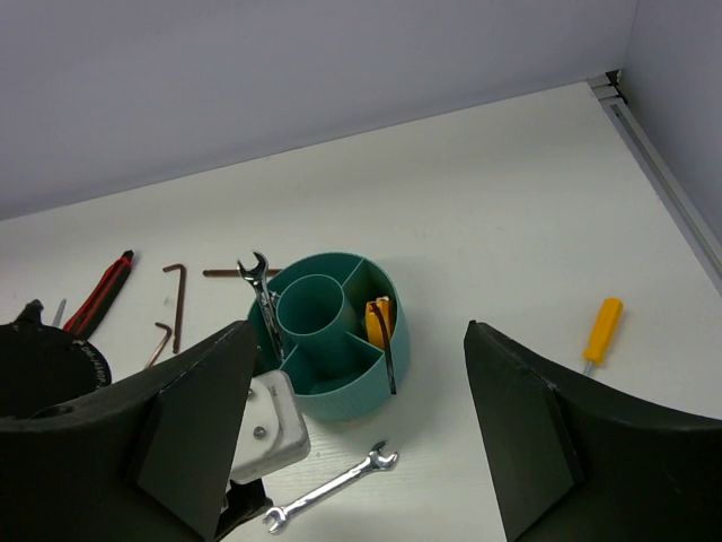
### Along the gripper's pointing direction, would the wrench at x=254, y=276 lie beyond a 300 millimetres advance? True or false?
false

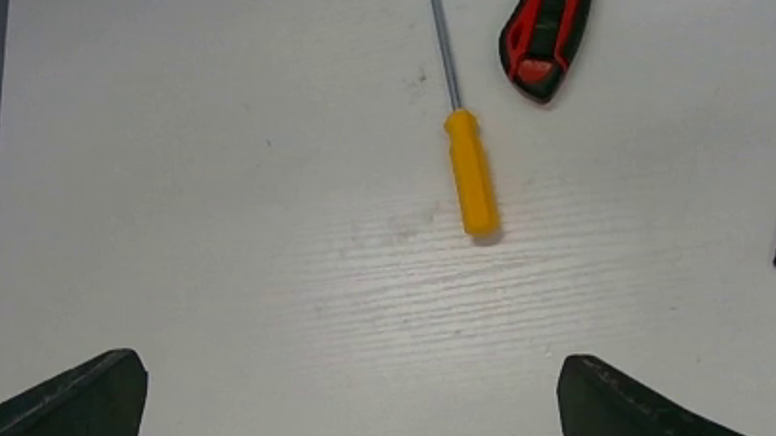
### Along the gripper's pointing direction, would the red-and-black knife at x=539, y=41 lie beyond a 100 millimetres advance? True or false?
true

